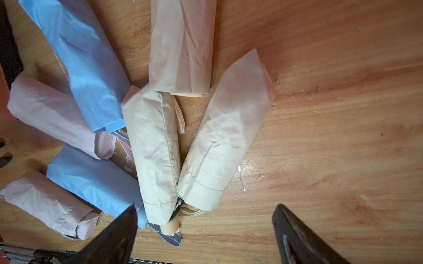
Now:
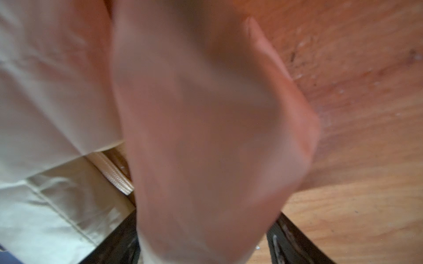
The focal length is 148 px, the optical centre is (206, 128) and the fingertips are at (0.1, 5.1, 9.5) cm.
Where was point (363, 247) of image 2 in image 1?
[304, 193]
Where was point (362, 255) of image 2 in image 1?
[304, 200]
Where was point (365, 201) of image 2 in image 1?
[304, 158]
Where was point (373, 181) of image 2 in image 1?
[307, 145]
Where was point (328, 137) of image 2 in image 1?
[287, 118]
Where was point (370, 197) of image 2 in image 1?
[306, 156]
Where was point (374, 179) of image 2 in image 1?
[307, 145]
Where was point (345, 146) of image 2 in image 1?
[294, 124]
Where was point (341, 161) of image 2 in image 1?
[293, 132]
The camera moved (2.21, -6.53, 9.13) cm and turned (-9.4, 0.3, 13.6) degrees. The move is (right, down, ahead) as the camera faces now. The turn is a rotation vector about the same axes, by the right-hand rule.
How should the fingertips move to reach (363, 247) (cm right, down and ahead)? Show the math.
Match in image 1: (304, 193)
Lens distortion: small
With the camera's turn undone = (304, 193) rotated by (9.4, -0.3, -13.6) degrees = (308, 143)
Parallax in y = 143 - 247 = -104 px
Pixels from centre = 143 - 128 = 15 px
Depth = (focal length * move down - pixels from centre * move ahead) / parallax = (148 * (-6.53) - 15 * 9.13) / (-104) = (-966.44 - 136.95) / (-104) = -1103.39 / (-104) = 10.6 cm
Right of the camera: about 11.2 cm
Down from the camera: about 8.0 cm
From the fingertips = (right, down, depth) - fingertips = (11.2, 8.0, 10.6) - (0.1, 5.1, 9.5) = (11.1, 2.9, 1.1) cm
Would the fingertips close on that exact spot? no
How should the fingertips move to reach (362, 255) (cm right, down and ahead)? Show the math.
Match in image 1: (304, 200)
Lens distortion: small
With the camera's turn undone = (304, 200) rotated by (9.4, -0.3, -13.6) degrees = (309, 149)
Parallax in y = 149 - 255 = -106 px
Pixels from centre = 149 - 128 = 21 px
Depth = (focal length * move down - pixels from centre * move ahead) / parallax = (148 * (-6.53) - 21 * 9.13) / (-106) = (-966.44 - 191.73) / (-106) = -1158.17 / (-106) = 10.9 cm
Right of the camera: about 11.5 cm
Down from the camera: about 8.7 cm
From the fingertips = (right, down, depth) - fingertips = (11.5, 8.7, 10.9) - (0.1, 5.1, 9.5) = (11.4, 3.6, 1.4) cm
Would the fingertips close on that exact spot? no
